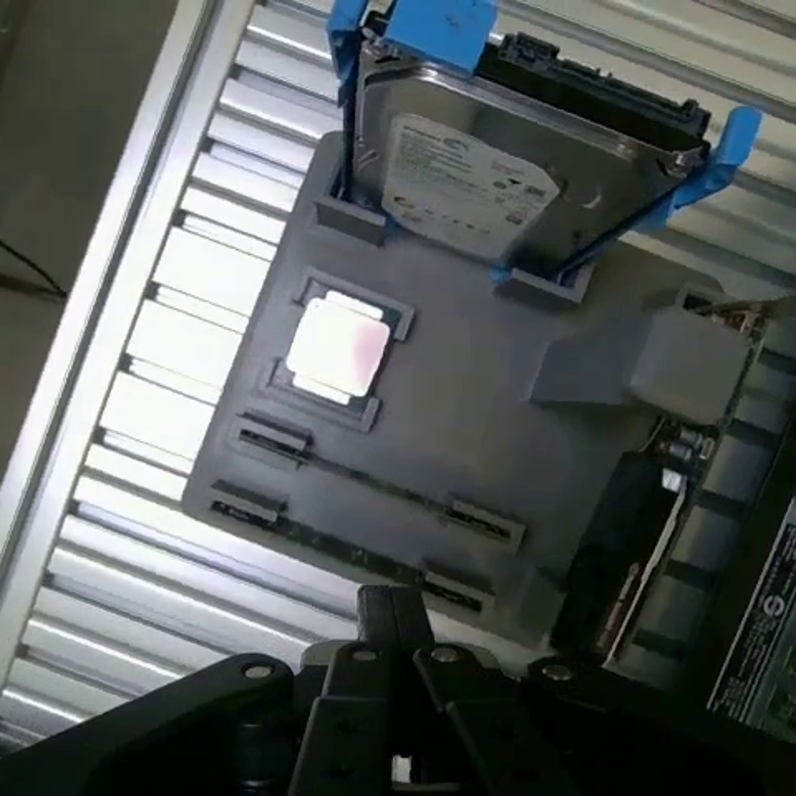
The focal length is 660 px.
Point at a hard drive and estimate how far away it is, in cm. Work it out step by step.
Pixel: (513, 165)
Endpoints: (357, 90), (648, 205)
Span in pixels = √((648 - 357)² + (205 - 90)²) = 313 px
True span ≈ 9.8 cm
Distance from the camera = focal length · true span / span in pixels = 660 · 9.8 / 313 = 20.7 cm
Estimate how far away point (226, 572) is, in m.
0.339
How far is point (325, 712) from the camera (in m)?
0.087
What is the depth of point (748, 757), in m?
0.078
